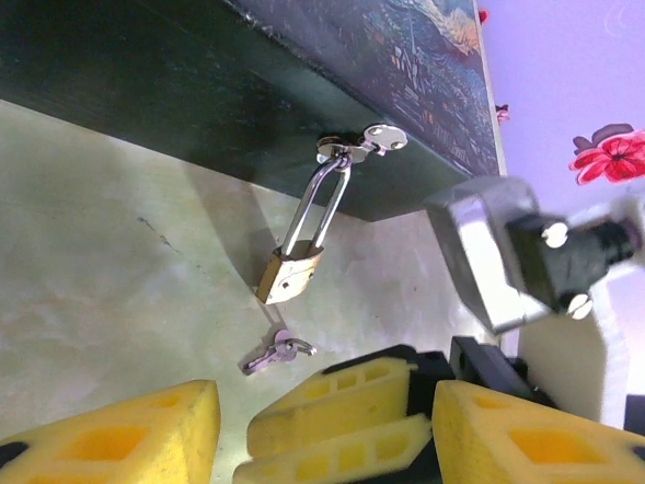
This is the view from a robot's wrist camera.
Q1. From the camera, how far is the thin dark scratch at (160, 235), in cm? Reply in plain English.
A1. About 16.8 cm.

Q2. The point at (488, 435) is it farther from camera than the hasp at (359, 146)?
A2. no

Q3. Depth to the point at (46, 266), please. Measure in cm. Reply in plain English.
A3. The camera is 13.4 cm from the point at (46, 266).

Q4. what depth is the point at (75, 48) at
Measure in cm. Reply in plain English.
A4. That's 11.2 cm.

Q5. What's the distance to the point at (176, 162) from the camera position, in cm? Reply in plain English.
A5. Looks like 18.0 cm.

Q6. Give me the difference in range between the point at (474, 56) and the point at (495, 385), the first being farther. Measure in cm. Reply in plain English.
A6. 12.1 cm farther.

